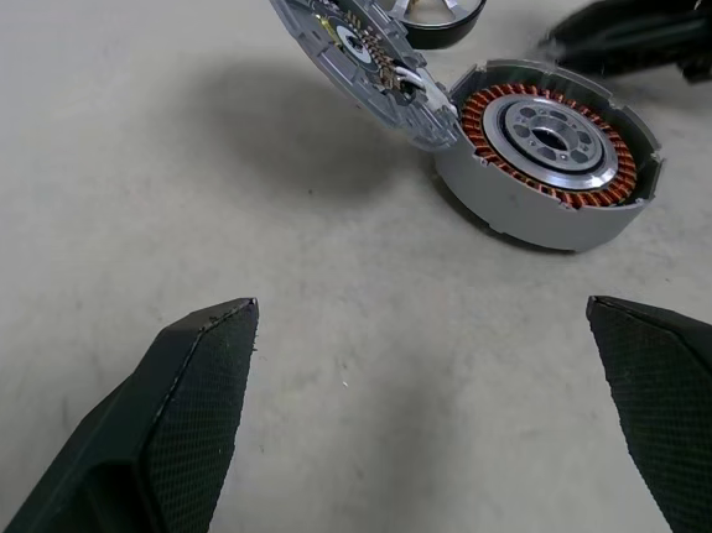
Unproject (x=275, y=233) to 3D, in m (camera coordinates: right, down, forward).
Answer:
(-0.025, -0.010, 0.152)

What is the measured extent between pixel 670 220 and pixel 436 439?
13.5cm

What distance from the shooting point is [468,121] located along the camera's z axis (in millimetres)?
168

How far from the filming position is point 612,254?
6.69 inches

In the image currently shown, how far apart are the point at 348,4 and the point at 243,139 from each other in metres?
0.056

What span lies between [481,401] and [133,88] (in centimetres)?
15.7

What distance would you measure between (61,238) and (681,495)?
0.153 metres

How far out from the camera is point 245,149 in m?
0.170

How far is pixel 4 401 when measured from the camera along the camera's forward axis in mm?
111

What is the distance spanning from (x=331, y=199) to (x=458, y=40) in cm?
11.2

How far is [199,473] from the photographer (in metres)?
0.070

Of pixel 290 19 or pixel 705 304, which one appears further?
pixel 705 304

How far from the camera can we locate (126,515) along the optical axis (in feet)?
0.185

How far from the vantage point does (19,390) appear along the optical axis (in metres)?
0.113

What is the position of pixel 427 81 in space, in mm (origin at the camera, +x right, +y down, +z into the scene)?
(23, -60, 158)

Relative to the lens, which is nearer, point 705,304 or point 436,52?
point 705,304

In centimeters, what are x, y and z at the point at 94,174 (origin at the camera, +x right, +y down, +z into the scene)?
(-8.1, -2.8, 15.2)

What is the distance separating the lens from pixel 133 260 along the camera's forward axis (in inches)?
5.43

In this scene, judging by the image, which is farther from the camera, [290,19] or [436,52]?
[436,52]

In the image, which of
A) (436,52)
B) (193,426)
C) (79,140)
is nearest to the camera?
(193,426)

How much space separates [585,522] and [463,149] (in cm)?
11.1

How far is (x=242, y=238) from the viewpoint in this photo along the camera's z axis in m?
0.149

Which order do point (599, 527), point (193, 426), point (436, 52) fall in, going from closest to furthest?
point (193, 426), point (599, 527), point (436, 52)
